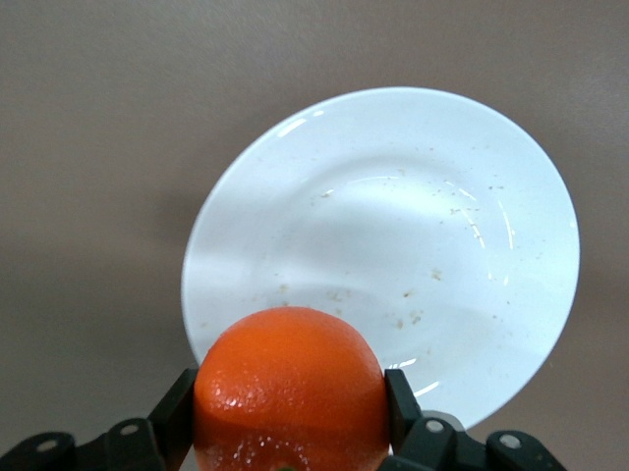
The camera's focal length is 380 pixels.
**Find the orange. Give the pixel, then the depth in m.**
(289, 390), 0.12 metres

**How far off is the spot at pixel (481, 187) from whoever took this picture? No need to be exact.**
0.22 metres

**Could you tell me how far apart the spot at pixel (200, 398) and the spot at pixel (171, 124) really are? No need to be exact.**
0.15 metres

